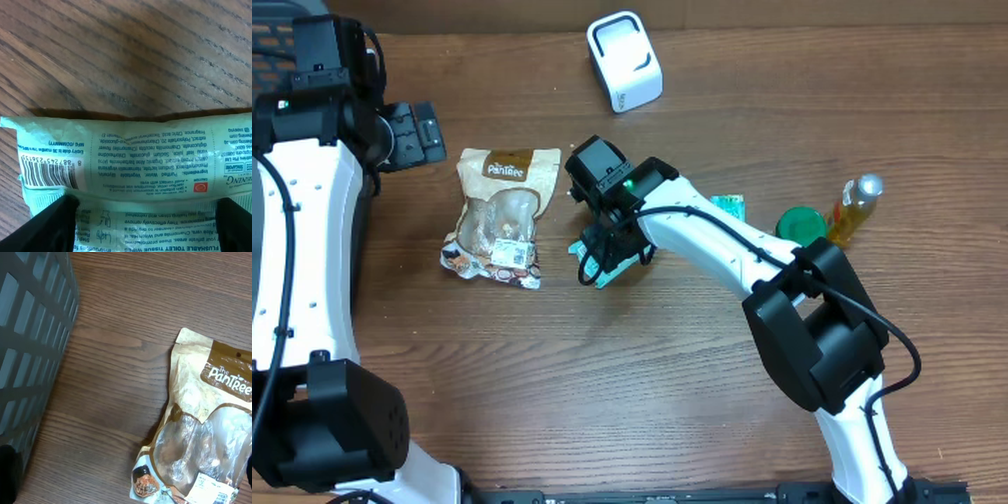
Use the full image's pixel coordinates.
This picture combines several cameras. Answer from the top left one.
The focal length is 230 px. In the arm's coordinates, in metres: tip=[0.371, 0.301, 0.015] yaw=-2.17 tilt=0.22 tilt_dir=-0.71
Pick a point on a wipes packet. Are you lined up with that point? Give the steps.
Wipes packet: at (160, 150)
Going straight down, the gripper lands at: (150, 208)
Gap right in the picture ~ 0.003 m
Gap up in the picture ~ 0.027 m
Picture right, in the arm's axes = (cos(yaw), sin(yaw)) = (cos(-2.17), sin(-2.17)) = (-0.564, -0.826)
Picture up, in the arm's axes = (-sin(yaw), cos(yaw)) = (0.826, -0.564)
Move = gap right * picture right + gap up * picture up = 0.003 * (-0.564, -0.826) + 0.027 * (0.826, -0.564) = (0.021, -0.018) m
New position = tip + move = (0.371, 0.301) + (0.021, -0.018) = (0.392, 0.283) m
Distance to move = sqrt(0.021**2 + (-0.018)**2) = 0.028 m
Lined up (within 0.02 m)? 0.028 >= 0.02, so no
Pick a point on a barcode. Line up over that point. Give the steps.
Barcode: at (35, 178)
Going straight down, the gripper lands at: (150, 208)
Gap right in the picture ~ -0.045 m
Gap up in the picture ~ 0.016 m
Picture right, in the arm's axes = (cos(yaw), sin(yaw)) = (cos(-2.17), sin(-2.17)) = (-0.564, -0.826)
Picture up, in the arm's axes = (-sin(yaw), cos(yaw)) = (0.826, -0.564)
Move = gap right * picture right + gap up * picture up = -0.045 * (-0.564, -0.826) + 0.016 * (0.826, -0.564) = (0.039, 0.028) m
New position = tip + move = (0.371, 0.301) + (0.039, 0.028) = (0.410, 0.329) m
Distance to move = sqrt(0.039**2 + 0.028**2) = 0.048 m
Already lined up (within 0.02 m)? 0.048 >= 0.02, so no
